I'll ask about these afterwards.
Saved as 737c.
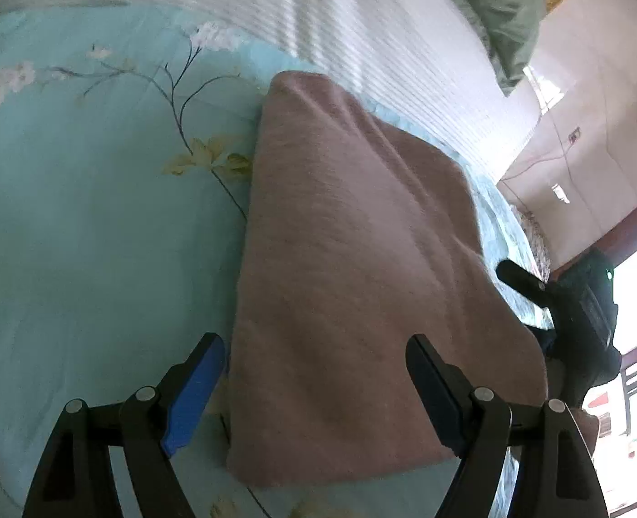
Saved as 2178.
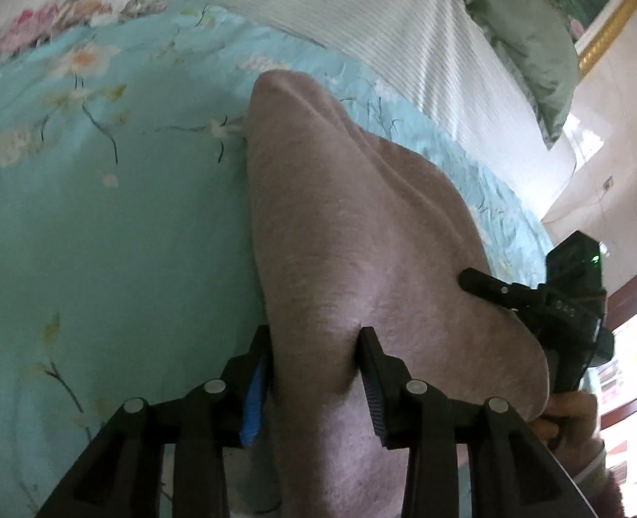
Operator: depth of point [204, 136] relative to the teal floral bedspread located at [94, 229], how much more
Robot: Point [204, 136] sits 0.077 metres further back.
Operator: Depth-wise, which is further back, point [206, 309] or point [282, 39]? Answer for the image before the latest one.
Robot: Point [282, 39] is further.
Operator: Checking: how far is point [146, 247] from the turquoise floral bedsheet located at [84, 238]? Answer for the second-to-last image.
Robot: Approximately 0.037 metres.
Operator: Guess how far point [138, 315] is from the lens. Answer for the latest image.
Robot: Roughly 0.120 metres from the viewpoint.
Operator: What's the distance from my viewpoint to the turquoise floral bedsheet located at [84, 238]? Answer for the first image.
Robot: 0.108 metres.
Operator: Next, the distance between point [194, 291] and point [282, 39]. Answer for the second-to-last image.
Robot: I get 0.336 metres.
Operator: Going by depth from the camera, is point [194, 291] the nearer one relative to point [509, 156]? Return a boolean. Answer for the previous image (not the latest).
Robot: true
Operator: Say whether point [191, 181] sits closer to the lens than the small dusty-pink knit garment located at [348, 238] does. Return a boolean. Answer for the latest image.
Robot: false
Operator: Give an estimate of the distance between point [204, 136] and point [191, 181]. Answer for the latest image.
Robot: Roughly 0.055 metres.
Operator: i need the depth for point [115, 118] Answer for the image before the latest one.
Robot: It's about 0.147 metres away.
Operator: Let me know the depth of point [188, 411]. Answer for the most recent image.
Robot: Point [188, 411] sits about 0.064 metres away.
